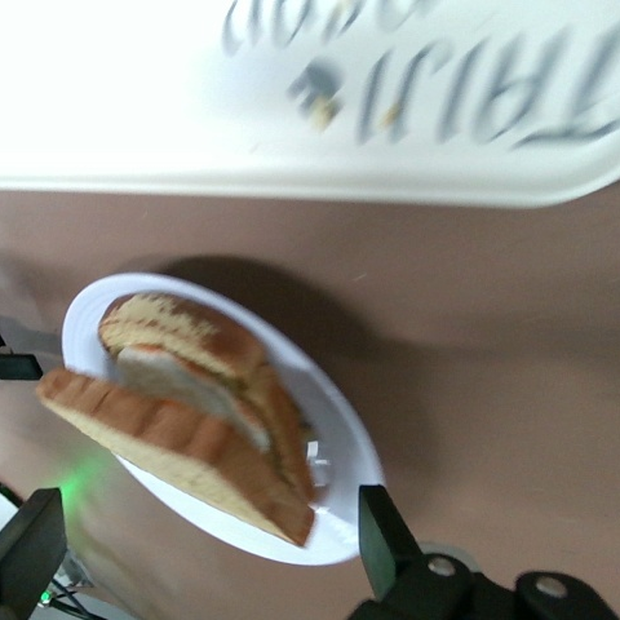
The scene depth at the top slice at [168, 446] is 235 mm.
With respect to the gripper tips, the lateral displacement of the plate at [349, 446] is 62 mm to the right.
The lateral move that lines the hand up with the top slice at [168, 446] is 25 mm to the left.
Along the gripper's pointing direction, the plate at [349, 446] lies ahead of the fingertips by 77 mm.
